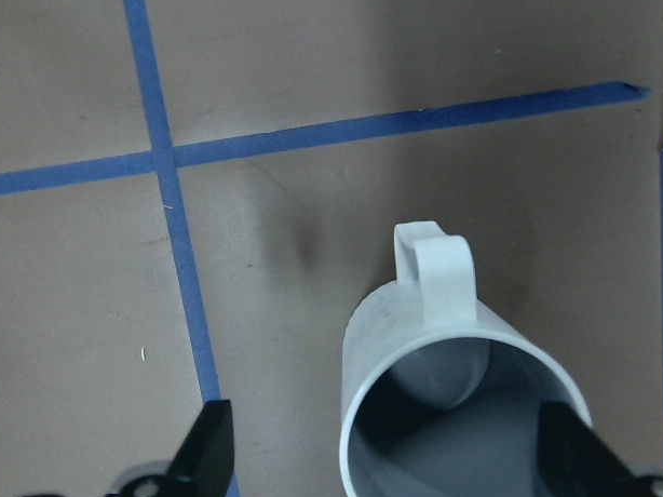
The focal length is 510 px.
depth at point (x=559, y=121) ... 23.3 cm
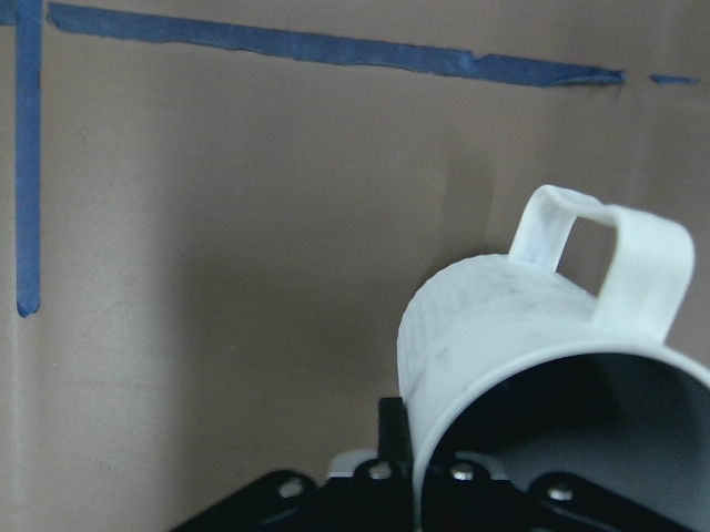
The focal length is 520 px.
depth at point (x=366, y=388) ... 22.2 cm
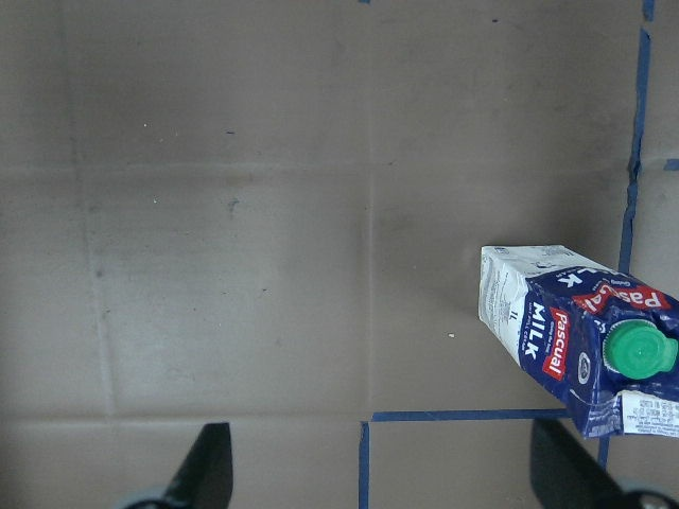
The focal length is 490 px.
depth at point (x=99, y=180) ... 42.7 cm
